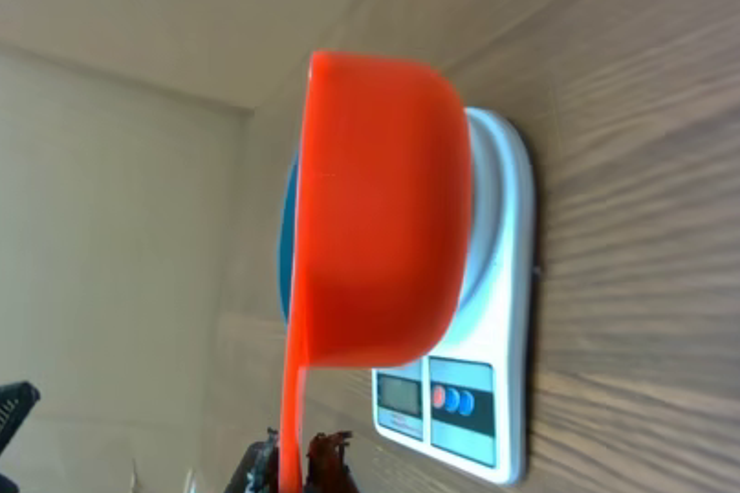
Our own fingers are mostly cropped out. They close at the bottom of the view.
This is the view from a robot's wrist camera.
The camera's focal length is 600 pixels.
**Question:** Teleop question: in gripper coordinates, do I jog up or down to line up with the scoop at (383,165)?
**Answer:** Up.

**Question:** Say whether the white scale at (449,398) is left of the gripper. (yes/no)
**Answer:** No.

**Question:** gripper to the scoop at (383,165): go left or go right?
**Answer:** Right.

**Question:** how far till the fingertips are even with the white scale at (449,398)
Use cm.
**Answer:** 21.3 cm.

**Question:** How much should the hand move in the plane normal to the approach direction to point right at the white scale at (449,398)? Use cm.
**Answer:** Right by 8.1 cm, down by 15.0 cm.

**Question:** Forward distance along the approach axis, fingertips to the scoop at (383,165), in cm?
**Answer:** 2.0 cm.

